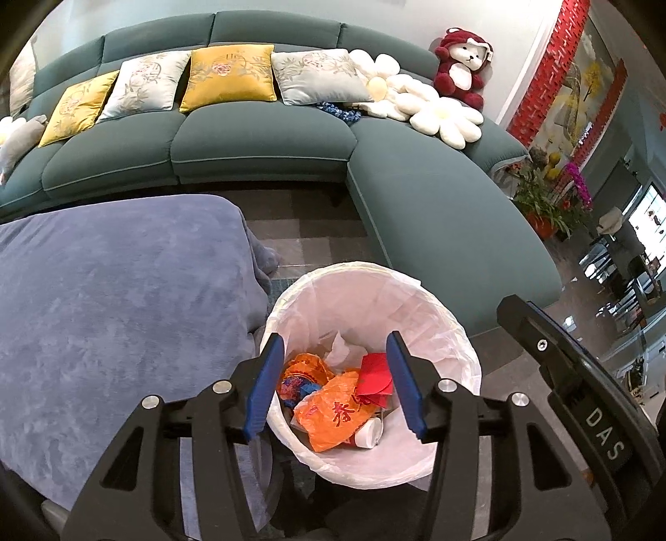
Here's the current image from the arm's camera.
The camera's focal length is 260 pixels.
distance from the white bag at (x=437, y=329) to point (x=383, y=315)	3.3in
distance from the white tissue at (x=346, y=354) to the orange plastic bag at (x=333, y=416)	4.4in
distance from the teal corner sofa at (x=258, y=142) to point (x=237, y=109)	8.8in
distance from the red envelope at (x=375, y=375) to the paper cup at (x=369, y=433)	3.4in
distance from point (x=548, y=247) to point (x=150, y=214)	107.6in
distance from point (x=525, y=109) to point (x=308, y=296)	73.6in
